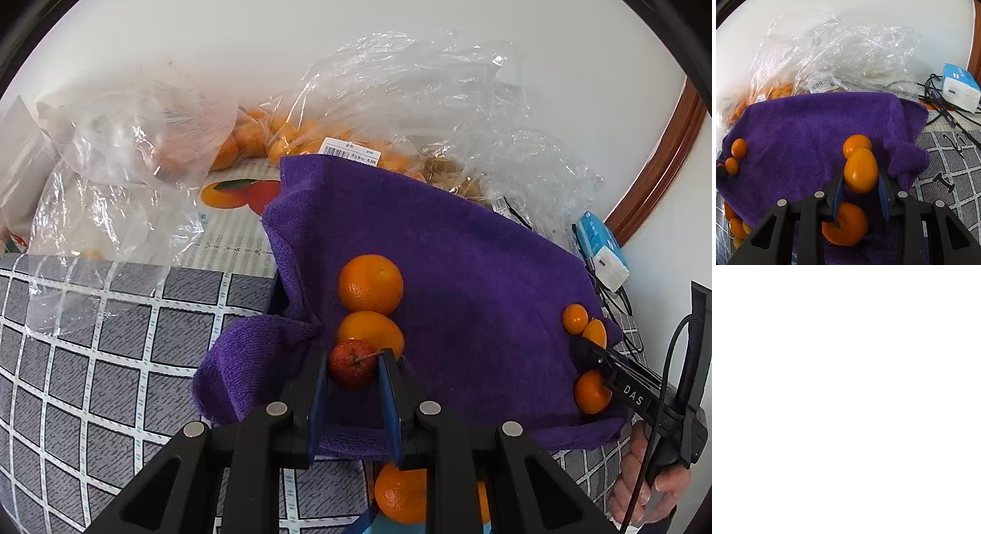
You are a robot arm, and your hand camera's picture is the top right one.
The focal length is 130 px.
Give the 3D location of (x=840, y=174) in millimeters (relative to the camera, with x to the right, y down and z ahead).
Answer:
(-7, 35, 100)

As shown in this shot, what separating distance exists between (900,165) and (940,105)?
0.561 ft

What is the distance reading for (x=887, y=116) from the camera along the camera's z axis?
16.0cm

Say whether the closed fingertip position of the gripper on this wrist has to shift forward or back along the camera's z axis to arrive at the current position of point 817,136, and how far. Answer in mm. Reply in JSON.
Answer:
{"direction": "forward", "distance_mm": 51}

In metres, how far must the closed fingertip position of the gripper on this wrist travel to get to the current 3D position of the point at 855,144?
0.03

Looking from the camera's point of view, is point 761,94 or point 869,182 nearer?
point 869,182

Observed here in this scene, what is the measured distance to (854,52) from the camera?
0.711 ft

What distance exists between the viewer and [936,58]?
24.7 cm

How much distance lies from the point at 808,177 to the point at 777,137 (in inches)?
3.97

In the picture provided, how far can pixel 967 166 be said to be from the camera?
0.350ft

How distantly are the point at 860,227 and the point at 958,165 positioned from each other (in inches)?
5.60

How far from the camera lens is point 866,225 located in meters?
0.08

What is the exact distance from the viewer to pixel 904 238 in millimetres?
38

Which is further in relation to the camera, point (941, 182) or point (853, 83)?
point (853, 83)

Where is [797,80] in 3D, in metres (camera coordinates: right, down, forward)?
(-0.118, -0.120, 0.254)

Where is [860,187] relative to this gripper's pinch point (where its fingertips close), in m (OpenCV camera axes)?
(-0.005, 0.002, -0.032)

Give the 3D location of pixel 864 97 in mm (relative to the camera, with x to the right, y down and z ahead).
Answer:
(22, -51, 174)

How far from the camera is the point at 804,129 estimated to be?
191 millimetres

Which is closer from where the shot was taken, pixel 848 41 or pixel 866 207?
pixel 866 207

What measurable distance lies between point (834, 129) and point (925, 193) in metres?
0.15

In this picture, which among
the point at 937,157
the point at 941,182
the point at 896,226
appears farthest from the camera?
the point at 937,157

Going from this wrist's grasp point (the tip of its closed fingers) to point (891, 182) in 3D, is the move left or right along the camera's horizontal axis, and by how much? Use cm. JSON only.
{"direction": "right", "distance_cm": 1.9}

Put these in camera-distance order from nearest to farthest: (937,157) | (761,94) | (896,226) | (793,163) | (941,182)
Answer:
(896,226) → (941,182) → (937,157) → (793,163) → (761,94)

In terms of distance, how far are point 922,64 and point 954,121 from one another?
0.21 meters

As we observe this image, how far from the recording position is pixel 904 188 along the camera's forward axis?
3.49 inches

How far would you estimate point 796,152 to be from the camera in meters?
0.17

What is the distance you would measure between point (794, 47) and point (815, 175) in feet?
0.93
